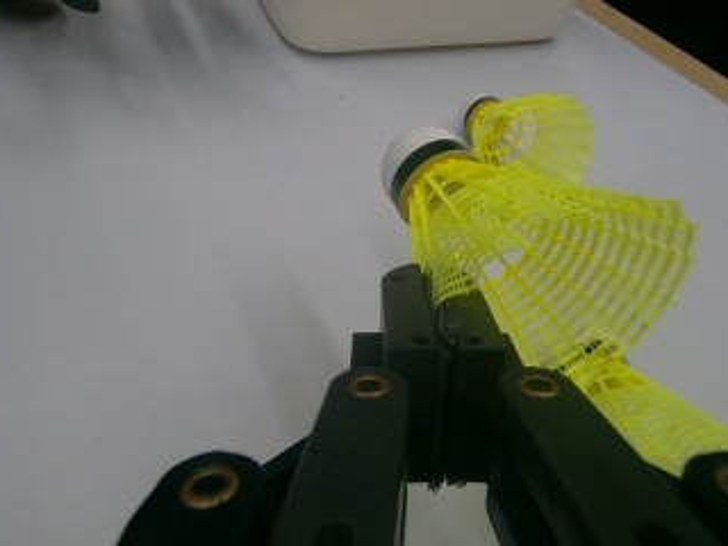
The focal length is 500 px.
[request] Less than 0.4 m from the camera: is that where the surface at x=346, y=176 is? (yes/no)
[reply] yes
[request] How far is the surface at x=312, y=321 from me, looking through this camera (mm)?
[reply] 202 mm
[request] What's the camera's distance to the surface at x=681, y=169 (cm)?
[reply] 30.7 cm
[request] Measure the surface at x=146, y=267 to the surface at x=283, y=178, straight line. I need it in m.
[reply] 0.082 m
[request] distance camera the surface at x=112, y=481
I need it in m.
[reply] 0.156 m
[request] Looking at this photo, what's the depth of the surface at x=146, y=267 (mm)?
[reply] 211 mm
